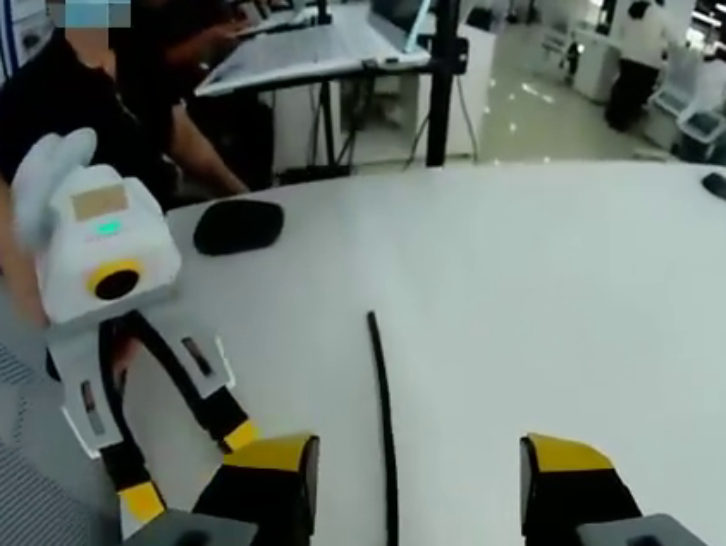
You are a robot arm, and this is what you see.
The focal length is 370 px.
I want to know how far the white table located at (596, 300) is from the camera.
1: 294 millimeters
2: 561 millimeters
1: 294 millimeters
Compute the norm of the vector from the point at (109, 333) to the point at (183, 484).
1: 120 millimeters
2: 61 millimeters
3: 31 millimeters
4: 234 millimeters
1: 120 millimeters
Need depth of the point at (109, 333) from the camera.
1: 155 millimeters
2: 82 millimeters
1: 155 millimeters
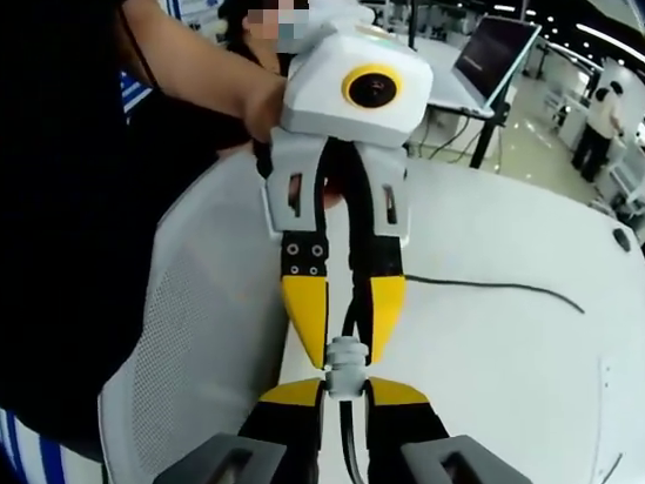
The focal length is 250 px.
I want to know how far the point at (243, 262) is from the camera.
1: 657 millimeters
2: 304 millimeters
2: 304 millimeters
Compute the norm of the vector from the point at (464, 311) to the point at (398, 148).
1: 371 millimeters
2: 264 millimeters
2: 264 millimeters
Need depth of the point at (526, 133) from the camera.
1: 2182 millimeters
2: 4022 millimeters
1: 2182 millimeters
